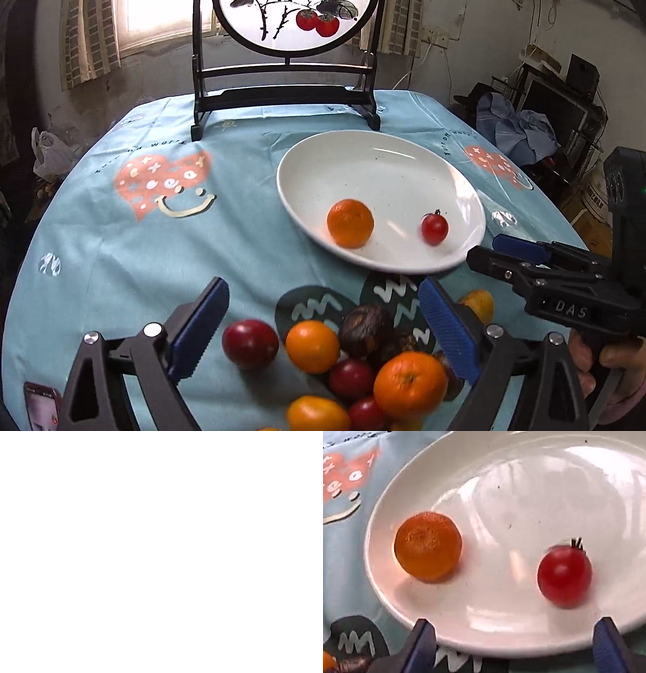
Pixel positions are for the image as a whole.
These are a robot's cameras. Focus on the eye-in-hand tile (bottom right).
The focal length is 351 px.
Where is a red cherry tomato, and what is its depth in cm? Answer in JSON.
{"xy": [564, 574], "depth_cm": 17.9}
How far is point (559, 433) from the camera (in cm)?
31.4
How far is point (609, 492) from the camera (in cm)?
25.2
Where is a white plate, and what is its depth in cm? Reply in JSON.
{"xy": [636, 439], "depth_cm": 27.5}
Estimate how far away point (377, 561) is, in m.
0.23
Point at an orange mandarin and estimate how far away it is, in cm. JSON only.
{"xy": [428, 546], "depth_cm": 21.5}
